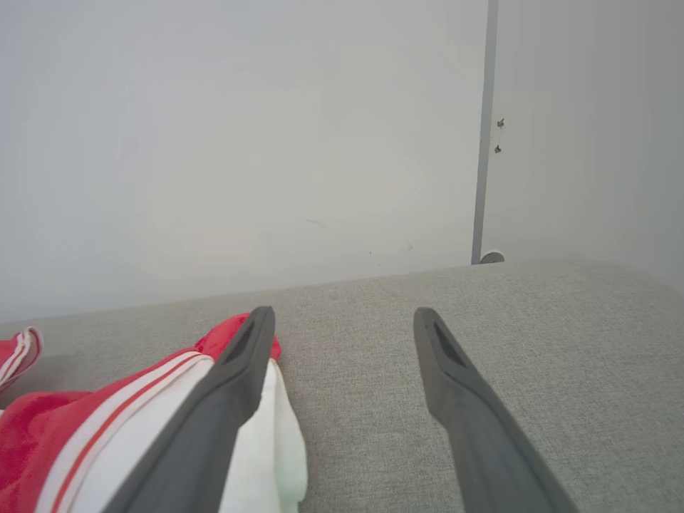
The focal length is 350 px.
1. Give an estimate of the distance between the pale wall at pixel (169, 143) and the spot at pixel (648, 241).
approximately 741 millimeters
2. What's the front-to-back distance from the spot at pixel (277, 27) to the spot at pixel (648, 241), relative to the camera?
approximately 174 millimeters
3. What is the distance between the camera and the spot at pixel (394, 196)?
approximately 484 millimeters
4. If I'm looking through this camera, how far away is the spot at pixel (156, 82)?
approximately 412 millimeters
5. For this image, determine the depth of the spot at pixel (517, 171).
approximately 512 millimeters
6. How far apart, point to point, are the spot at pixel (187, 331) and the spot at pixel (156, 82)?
approximately 302 millimeters
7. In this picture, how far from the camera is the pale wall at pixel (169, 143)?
approximately 444 millimeters
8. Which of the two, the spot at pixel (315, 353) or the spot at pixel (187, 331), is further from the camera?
the spot at pixel (187, 331)
